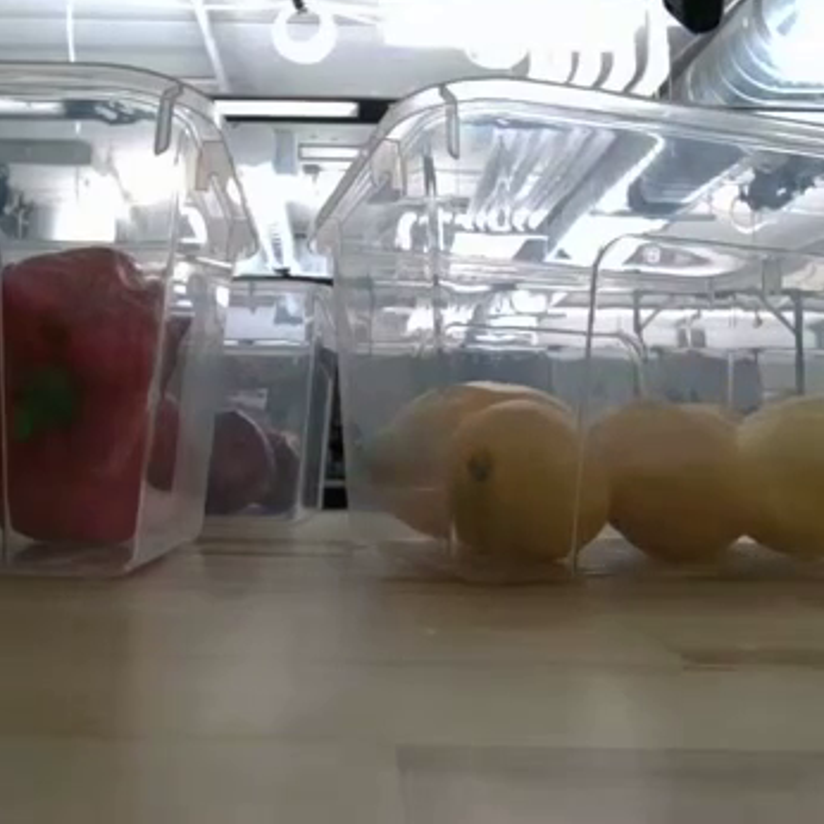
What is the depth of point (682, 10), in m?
0.518
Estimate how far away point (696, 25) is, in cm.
50.3
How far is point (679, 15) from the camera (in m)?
0.518
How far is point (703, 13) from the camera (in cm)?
49.7
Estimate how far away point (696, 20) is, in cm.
50.0
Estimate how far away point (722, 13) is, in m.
0.502
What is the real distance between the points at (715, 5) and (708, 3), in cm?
0.6
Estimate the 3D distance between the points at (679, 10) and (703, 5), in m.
0.026
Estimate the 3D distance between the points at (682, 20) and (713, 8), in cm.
2.2
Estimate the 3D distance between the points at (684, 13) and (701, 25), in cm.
2.1
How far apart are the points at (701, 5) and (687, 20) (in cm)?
1.9
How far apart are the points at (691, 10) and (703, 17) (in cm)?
1.0
